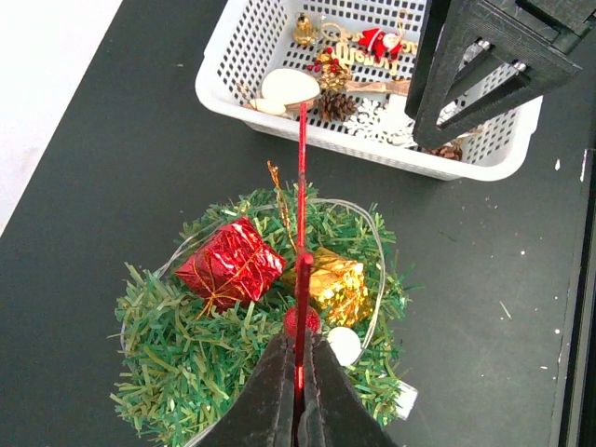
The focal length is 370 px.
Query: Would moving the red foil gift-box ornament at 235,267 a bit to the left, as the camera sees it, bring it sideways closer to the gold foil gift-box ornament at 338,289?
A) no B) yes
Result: A
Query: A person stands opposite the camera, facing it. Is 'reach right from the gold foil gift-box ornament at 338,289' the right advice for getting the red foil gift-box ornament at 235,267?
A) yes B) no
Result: A
